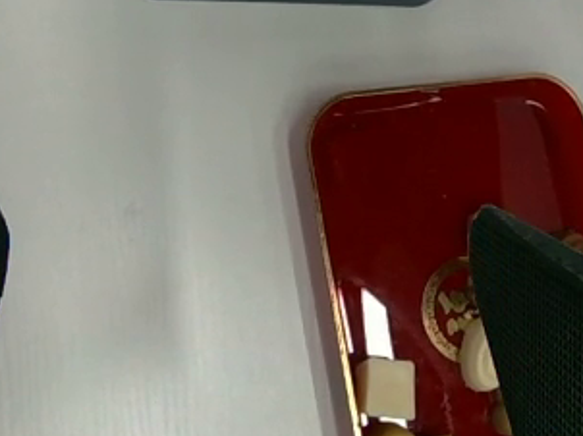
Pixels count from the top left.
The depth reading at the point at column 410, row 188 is 0.40m.
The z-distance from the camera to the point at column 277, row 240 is 0.38m.
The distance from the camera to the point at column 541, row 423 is 0.12m.
